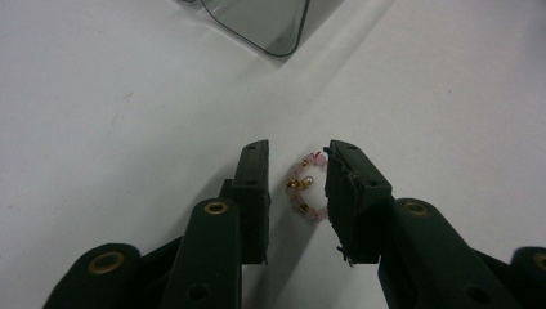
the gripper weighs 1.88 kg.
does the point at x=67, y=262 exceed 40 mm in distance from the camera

Yes.

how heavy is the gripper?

1.88 kg

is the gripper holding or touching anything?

there's a pink beaded loop between its jaws, but it's not clear whether they're actually gripping it.

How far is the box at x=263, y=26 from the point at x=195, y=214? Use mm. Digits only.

103

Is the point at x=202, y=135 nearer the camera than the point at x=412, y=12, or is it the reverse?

point at x=202, y=135

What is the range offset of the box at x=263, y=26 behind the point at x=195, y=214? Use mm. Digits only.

68

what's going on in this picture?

a dark two-fingered gripper is positioned over a small pink beaded loop on a white surface, with part of a greyish container at the top.

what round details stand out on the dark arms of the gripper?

they have gold-coloured rings that look like metal fittings around holes.

